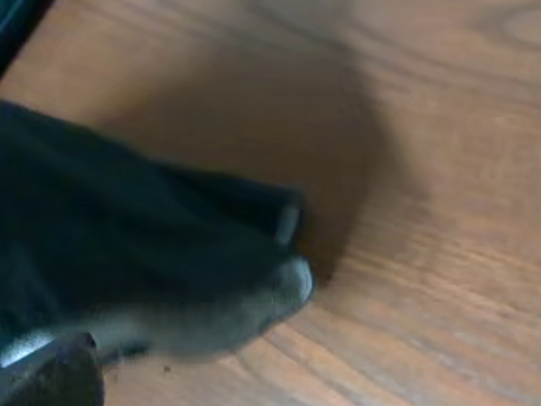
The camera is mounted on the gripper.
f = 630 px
Question: how far away is the spot at [480, 22] from the camera in this shot
[A] 30.8 inches
[B] 14.2 inches
[C] 66.6 inches
Answer: B

Question: Which object lies further away from the lens, the spot at [532, 199] or the spot at [122, 387]?
[A] the spot at [122, 387]
[B] the spot at [532, 199]
Answer: A

Question: Which sits closer to the camera, the spot at [295, 76] or the spot at [291, 372], in this frame?
[A] the spot at [291, 372]
[B] the spot at [295, 76]
Answer: A

Question: Less than 20 inches from the camera: is that where the spot at [349, 335] is?
[A] No
[B] Yes
Answer: B

Question: What's the distance to the spot at [453, 243] from the camera position?
[A] 13.0 inches
[B] 62.1 inches
[C] 21.9 inches
[D] 36.9 inches
Answer: A

Question: What's the straight distance from the spot at [122, 387] over to the spot at [291, 372]?
[A] 4.6 inches
[B] 2.9 inches
[C] 1.9 inches
[D] 1.2 inches
Answer: A

Question: How long would a straight line from the spot at [532, 199] to the spot at [453, 243] be?
[A] 3.0 inches
[B] 1.9 inches
Answer: B

